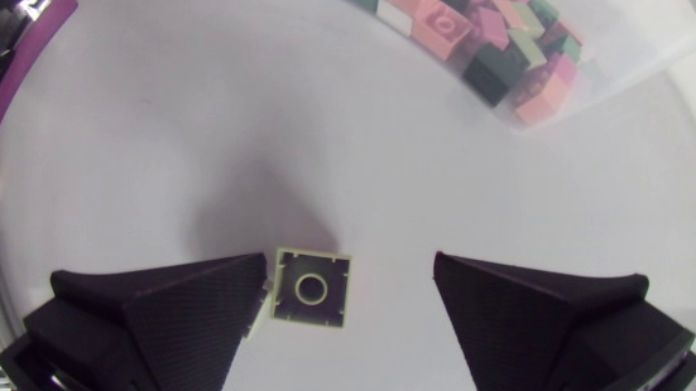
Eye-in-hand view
Measured from the camera, the green brick at pixel column 313, row 289 is 117 mm away.
Between pixel column 145, row 162 and pixel column 229, row 375, the one closer to the camera is pixel column 229, row 375.
The distance between the lens and pixel column 236, row 191 is 162 mm.
The distance between the lens and pixel column 577, row 131 is 177 mm.
From pixel column 243, row 278 to the green brick at pixel column 313, row 289 it is 38 mm.
From the viewpoint of this photo, pixel column 287, row 379 is 141 mm away.
